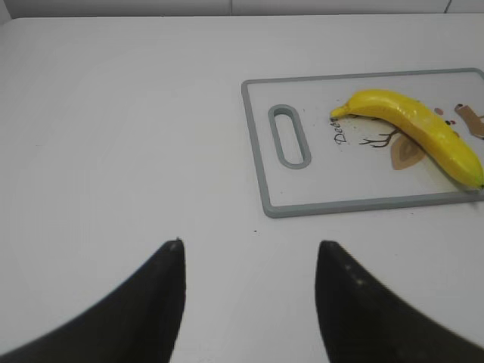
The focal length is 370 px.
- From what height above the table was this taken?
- 13.3 inches
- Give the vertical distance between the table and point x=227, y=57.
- 0.0 inches
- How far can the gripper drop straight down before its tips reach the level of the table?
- 8.8 inches
